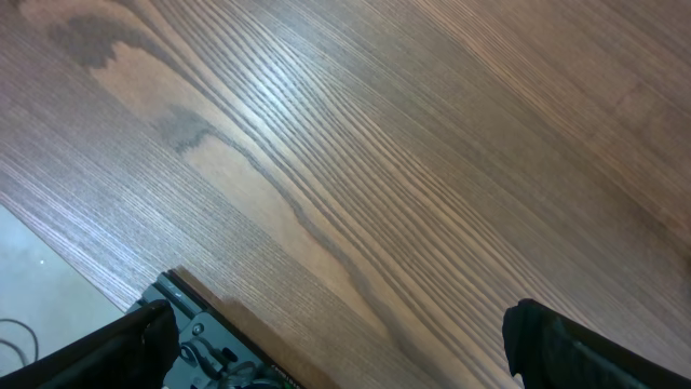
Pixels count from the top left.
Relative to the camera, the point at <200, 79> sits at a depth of 35cm.
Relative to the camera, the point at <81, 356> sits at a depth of 6cm.
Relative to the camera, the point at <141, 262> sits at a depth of 33cm.
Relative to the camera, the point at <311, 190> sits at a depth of 34cm.
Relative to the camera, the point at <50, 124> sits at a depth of 34cm.
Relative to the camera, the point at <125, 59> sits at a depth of 34cm.
